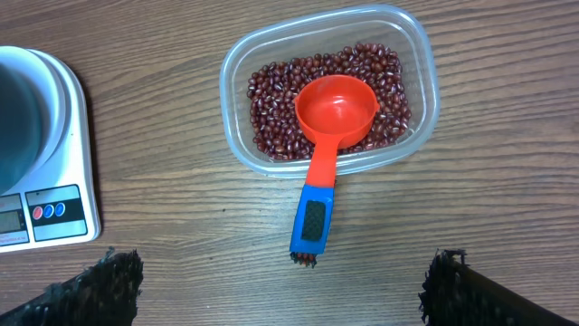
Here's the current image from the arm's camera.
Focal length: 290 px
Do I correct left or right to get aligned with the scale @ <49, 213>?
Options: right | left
left

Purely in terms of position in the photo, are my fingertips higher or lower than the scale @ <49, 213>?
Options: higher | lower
lower

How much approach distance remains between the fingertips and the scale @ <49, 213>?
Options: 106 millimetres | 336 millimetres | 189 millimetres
189 millimetres

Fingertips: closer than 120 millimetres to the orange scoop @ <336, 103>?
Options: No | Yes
No

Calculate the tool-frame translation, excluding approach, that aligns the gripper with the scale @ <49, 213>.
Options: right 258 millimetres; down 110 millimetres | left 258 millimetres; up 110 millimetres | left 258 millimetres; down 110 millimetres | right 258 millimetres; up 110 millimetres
left 258 millimetres; down 110 millimetres

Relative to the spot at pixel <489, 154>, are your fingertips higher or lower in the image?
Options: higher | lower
lower

